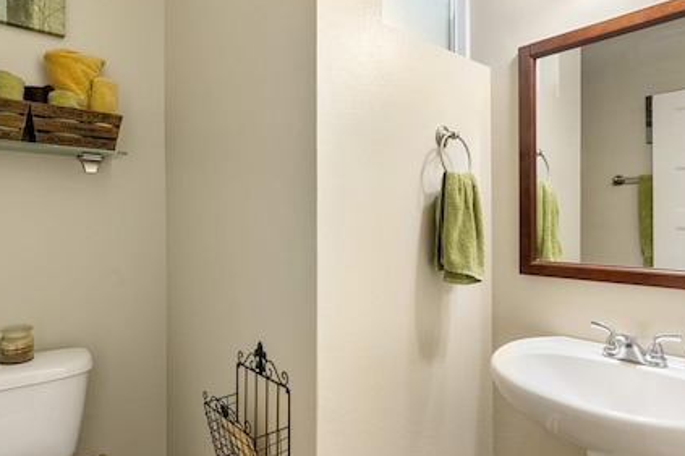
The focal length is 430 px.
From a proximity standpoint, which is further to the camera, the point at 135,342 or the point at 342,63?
the point at 135,342

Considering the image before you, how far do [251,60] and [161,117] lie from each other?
699 mm

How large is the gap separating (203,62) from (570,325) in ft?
4.96

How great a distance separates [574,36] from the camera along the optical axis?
139 centimetres

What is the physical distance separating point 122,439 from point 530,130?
75.7 inches

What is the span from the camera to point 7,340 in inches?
52.6

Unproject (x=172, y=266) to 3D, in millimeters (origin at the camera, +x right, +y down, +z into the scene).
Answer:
(-705, 156, 1758)

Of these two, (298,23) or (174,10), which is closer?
(298,23)

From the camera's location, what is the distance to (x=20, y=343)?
1.35m

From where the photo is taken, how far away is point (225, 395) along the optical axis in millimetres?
1414

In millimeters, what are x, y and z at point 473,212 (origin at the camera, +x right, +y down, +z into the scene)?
(397, -48, 1354)

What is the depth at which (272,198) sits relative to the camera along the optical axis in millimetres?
1202

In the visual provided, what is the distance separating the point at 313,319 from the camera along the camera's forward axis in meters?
1.08

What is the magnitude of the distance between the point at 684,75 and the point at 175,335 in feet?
6.21

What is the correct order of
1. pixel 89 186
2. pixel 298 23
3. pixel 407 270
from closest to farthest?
pixel 298 23 → pixel 407 270 → pixel 89 186

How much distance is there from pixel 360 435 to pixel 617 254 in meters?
0.92

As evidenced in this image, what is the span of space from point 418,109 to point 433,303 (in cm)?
60

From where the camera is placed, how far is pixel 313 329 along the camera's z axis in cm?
108

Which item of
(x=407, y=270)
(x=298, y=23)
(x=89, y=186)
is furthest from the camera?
(x=89, y=186)

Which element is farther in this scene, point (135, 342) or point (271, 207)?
point (135, 342)

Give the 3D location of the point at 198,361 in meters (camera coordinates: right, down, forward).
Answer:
(-0.53, 0.49, 1.57)

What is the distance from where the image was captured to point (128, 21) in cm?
168

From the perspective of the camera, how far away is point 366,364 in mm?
1193
